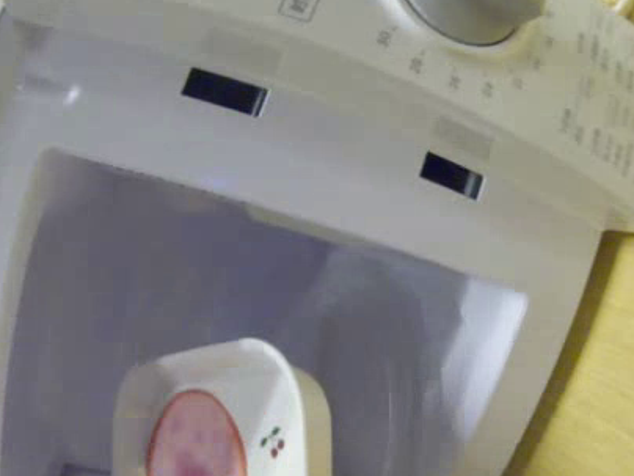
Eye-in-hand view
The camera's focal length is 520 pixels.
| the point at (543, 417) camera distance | 20.0 centimeters |
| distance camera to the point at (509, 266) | 17.8 centimeters |
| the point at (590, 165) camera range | 14.3 centimeters |
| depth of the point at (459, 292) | 22.4 centimeters |
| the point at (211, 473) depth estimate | 17.8 centimeters |
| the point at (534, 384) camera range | 19.1 centimeters |
